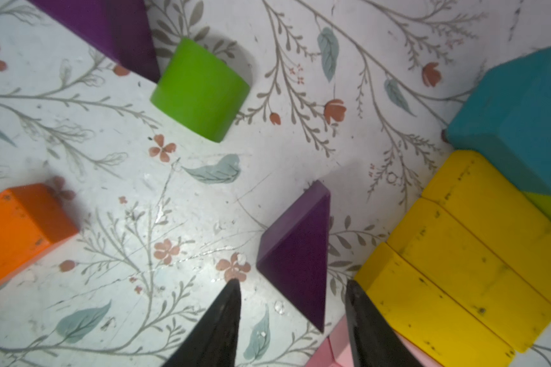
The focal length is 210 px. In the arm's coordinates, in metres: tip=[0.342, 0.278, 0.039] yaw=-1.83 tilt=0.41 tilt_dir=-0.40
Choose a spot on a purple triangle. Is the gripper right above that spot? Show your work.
Purple triangle: pixel (292, 257)
Going straight down, the gripper lands at: (293, 287)
Gap right in the image ~ 0.000 m
Gap up in the image ~ 0.013 m
Image right, in the arm's axes = (cos(yaw), sin(yaw)) = (cos(-1.83), sin(-1.83)) = (-0.256, -0.967)
Image up, in the arm's axes = (-sin(yaw), cos(yaw)) = (0.967, -0.256)
Move = gap right * image right + gap up * image up = 0.000 * (-0.256, -0.967) + 0.013 * (0.967, -0.256) = (0.013, -0.003) m
New position = tip + move = (0.342, 0.278) + (0.013, -0.003) = (0.355, 0.275) m
Distance to move = sqrt(0.013**2 + (-0.003)**2) = 0.013 m
Lined up (within 0.02 m)? 0.013 < 0.02, so yes
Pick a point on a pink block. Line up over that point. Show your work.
Pink block: pixel (322, 355)
Going straight down, the gripper lands at: (293, 287)
Gap right in the image ~ 0.017 m
Gap up in the image ~ -0.045 m
Image right, in the arm's axes = (cos(yaw), sin(yaw)) = (cos(-1.83), sin(-1.83)) = (-0.256, -0.967)
Image up, in the arm's axes = (-sin(yaw), cos(yaw)) = (0.967, -0.256)
Move = gap right * image right + gap up * image up = 0.017 * (-0.256, -0.967) + (-0.045) * (0.967, -0.256) = (-0.048, -0.005) m
New position = tip + move = (0.342, 0.278) + (-0.048, -0.005) = (0.294, 0.273) m
Distance to move = sqrt((-0.048)**2 + (-0.005)**2) = 0.048 m
Lined up before the move (within 0.02 m)? 0.048 >= 0.02, so no
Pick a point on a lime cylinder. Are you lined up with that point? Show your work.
Lime cylinder: pixel (200, 92)
Going straight down, the gripper lands at: (293, 287)
Gap right in the image ~ -0.039 m
Gap up in the image ~ 0.081 m
Image right, in the arm's axes = (cos(yaw), sin(yaw)) = (cos(-1.83), sin(-1.83)) = (-0.256, -0.967)
Image up, in the arm's axes = (-sin(yaw), cos(yaw)) = (0.967, -0.256)
Move = gap right * image right + gap up * image up = -0.039 * (-0.256, -0.967) + 0.081 * (0.967, -0.256) = (0.088, 0.017) m
New position = tip + move = (0.342, 0.278) + (0.088, 0.017) = (0.430, 0.295) m
Distance to move = sqrt(0.088**2 + 0.017**2) = 0.090 m
Lined up (within 0.02 m)? 0.090 >= 0.02, so no
